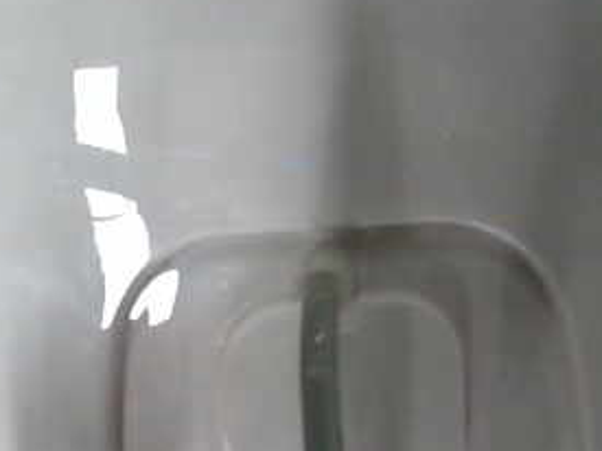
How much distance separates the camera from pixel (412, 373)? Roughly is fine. Approx. 19 cm
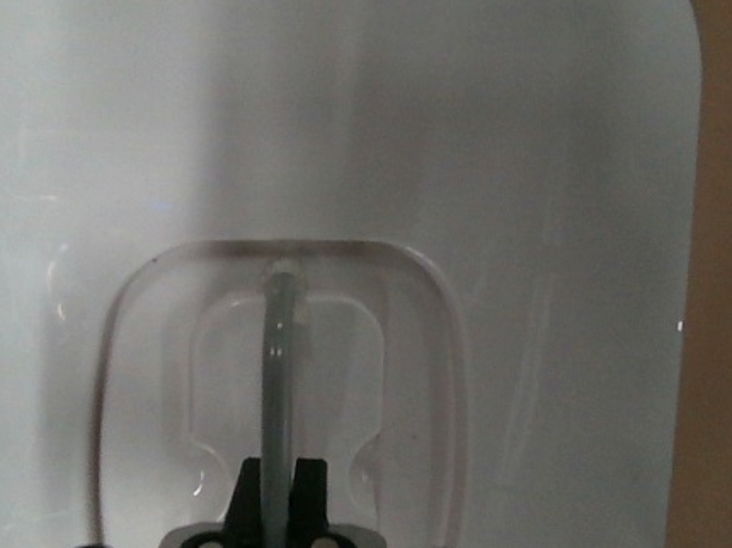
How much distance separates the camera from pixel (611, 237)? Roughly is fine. Approx. 22 cm
